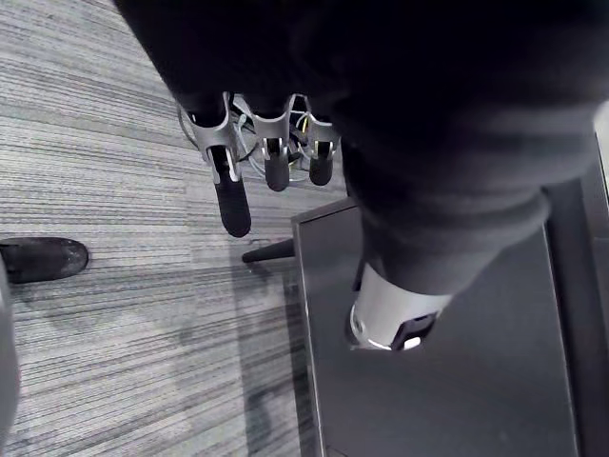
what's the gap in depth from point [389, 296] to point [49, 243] 34.9 cm.
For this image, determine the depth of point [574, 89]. 3.7 cm.
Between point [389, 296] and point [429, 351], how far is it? 28.8 cm.
